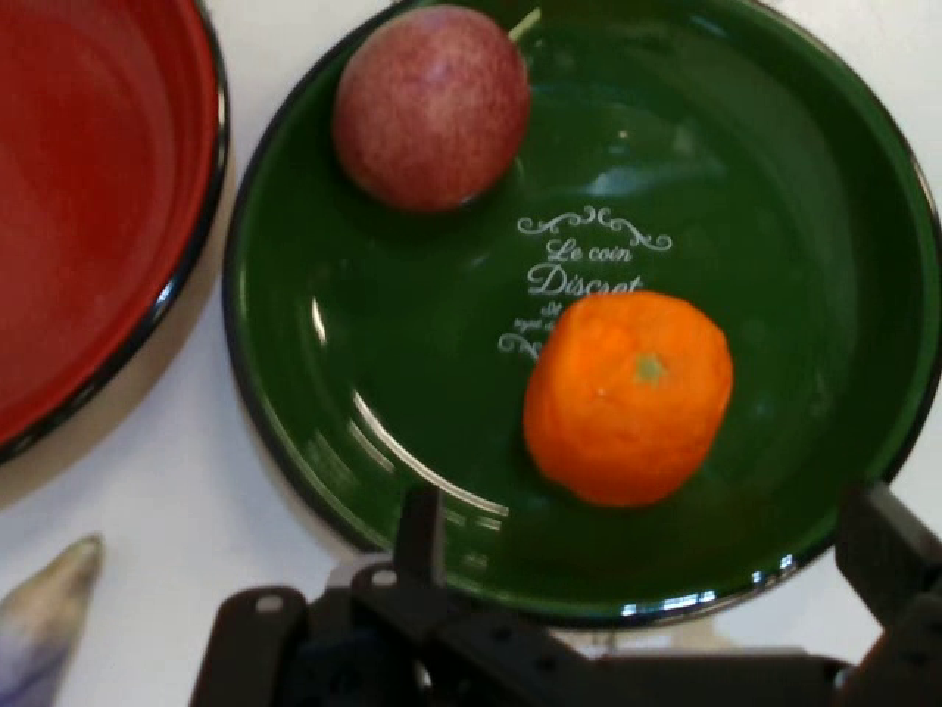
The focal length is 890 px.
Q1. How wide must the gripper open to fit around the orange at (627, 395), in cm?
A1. 5.5 cm

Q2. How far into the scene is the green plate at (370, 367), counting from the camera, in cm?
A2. 29.9 cm

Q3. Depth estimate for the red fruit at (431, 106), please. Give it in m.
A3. 0.268 m

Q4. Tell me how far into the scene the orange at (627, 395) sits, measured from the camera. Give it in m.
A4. 0.244 m

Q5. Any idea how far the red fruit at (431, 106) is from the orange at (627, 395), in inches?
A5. 4.1 in

